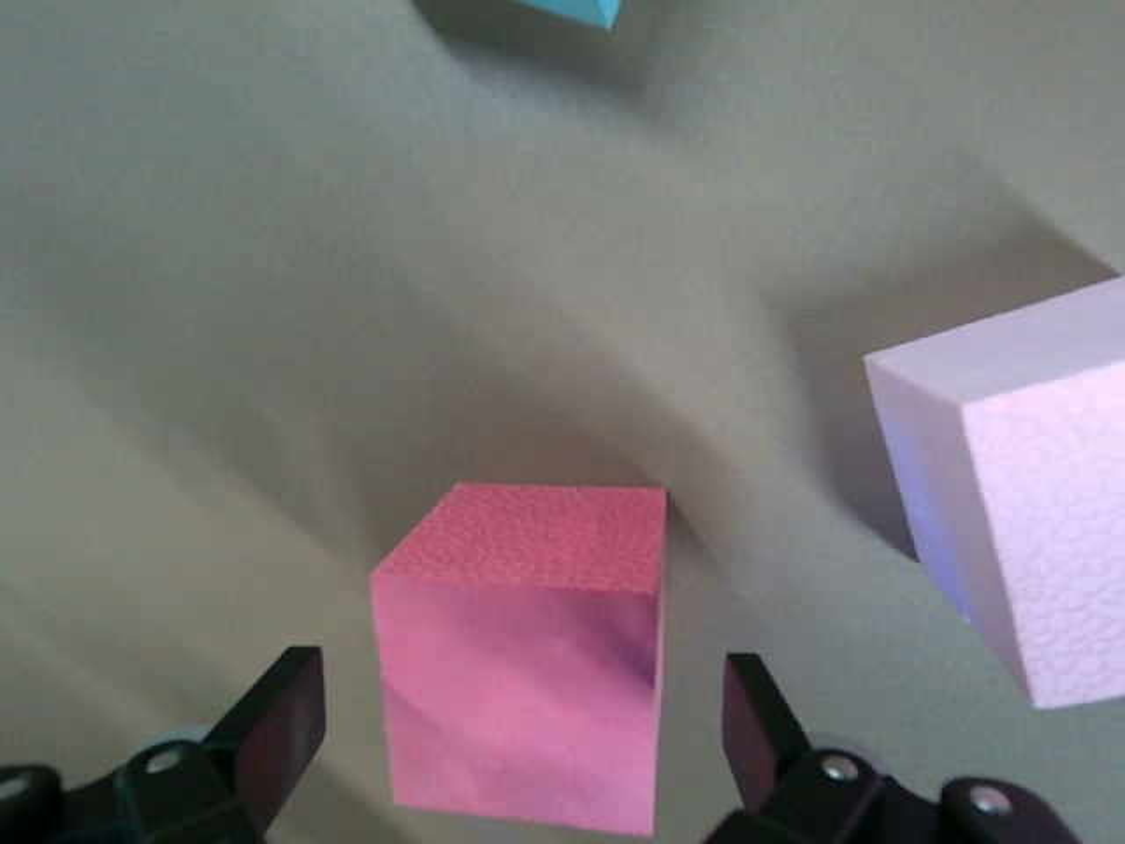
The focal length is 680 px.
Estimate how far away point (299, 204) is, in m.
0.187
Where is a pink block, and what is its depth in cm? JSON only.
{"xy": [517, 602], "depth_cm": 13.7}
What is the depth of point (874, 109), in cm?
15.7
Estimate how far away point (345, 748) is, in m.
0.230
